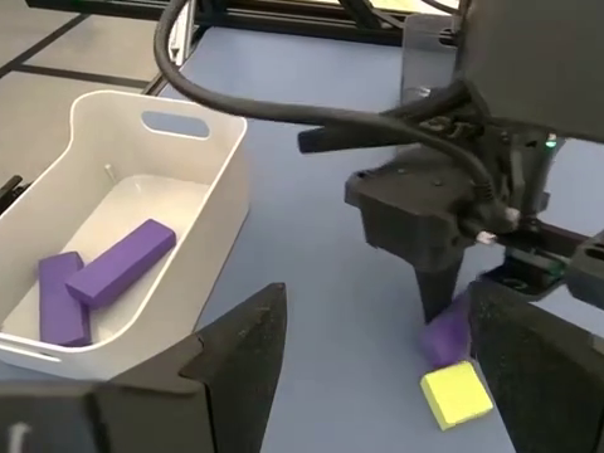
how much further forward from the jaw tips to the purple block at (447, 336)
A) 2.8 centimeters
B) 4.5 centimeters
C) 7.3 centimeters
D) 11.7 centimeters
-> D)
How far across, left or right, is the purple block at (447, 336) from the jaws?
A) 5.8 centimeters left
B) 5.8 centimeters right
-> B)
